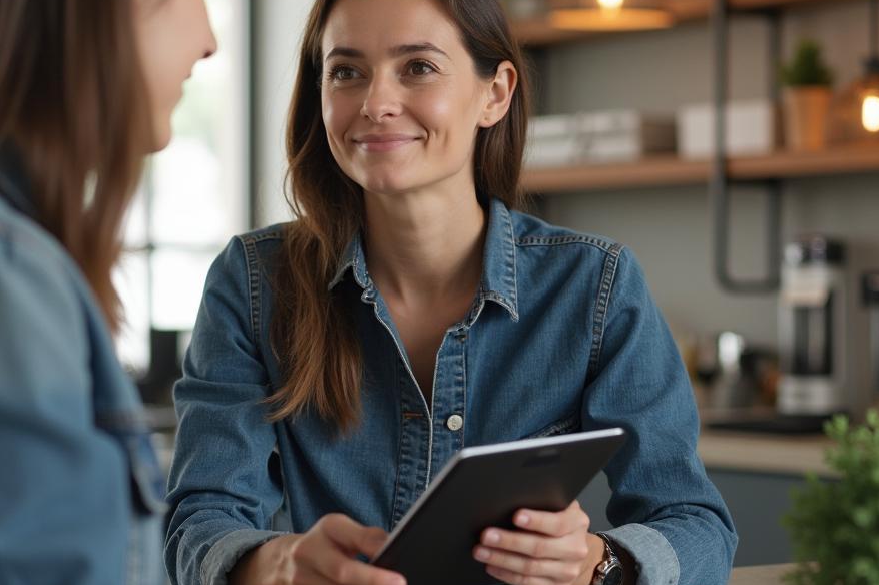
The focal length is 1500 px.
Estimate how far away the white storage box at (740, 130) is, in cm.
408.6
